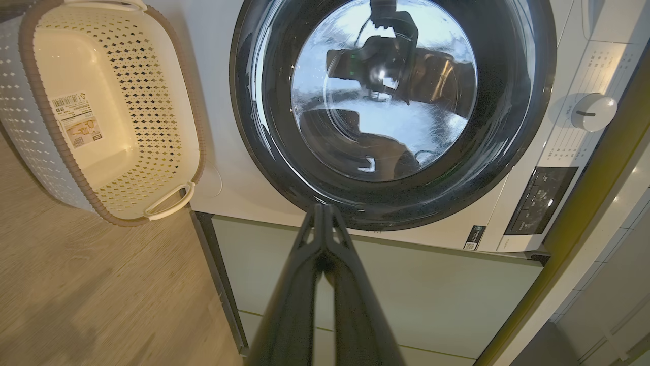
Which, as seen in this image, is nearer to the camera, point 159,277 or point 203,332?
point 159,277

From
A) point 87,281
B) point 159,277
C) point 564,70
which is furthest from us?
point 159,277

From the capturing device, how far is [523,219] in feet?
1.472

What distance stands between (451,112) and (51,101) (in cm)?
61.4

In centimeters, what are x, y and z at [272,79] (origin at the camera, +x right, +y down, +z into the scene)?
(-8.7, -16.7, 41.5)

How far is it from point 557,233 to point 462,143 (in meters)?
0.279

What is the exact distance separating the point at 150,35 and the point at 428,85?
45.0 cm

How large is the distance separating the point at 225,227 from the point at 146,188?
25.2 cm

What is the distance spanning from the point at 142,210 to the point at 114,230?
159 mm

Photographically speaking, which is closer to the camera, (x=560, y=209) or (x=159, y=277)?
(x=560, y=209)

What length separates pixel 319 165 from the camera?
473mm

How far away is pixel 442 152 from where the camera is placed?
42.6cm

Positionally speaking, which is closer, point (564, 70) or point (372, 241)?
point (564, 70)

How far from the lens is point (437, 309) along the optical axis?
1.969 ft

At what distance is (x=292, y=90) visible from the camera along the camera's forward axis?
439mm

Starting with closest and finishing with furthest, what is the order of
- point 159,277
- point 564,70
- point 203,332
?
point 564,70
point 159,277
point 203,332

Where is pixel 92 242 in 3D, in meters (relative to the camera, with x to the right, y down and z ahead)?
(-0.414, 0.115, 0.426)

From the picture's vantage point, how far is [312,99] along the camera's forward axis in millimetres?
441

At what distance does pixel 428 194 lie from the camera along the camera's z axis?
440 mm

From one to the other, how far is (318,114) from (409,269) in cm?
40.2

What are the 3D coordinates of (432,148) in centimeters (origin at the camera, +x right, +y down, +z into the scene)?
(18.8, -5.2, 43.0)

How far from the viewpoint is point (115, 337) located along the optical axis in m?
0.483

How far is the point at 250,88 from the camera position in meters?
0.417
